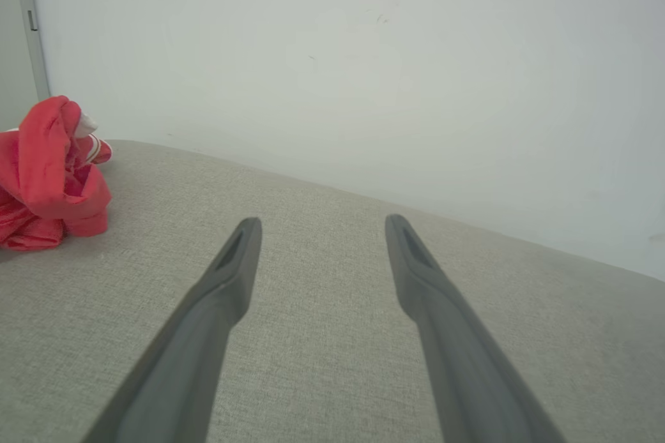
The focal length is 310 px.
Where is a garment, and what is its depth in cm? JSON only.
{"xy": [19, 180], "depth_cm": 21.3}
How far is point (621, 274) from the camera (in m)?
0.501
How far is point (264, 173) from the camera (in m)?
0.481
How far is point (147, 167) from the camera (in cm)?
41.4
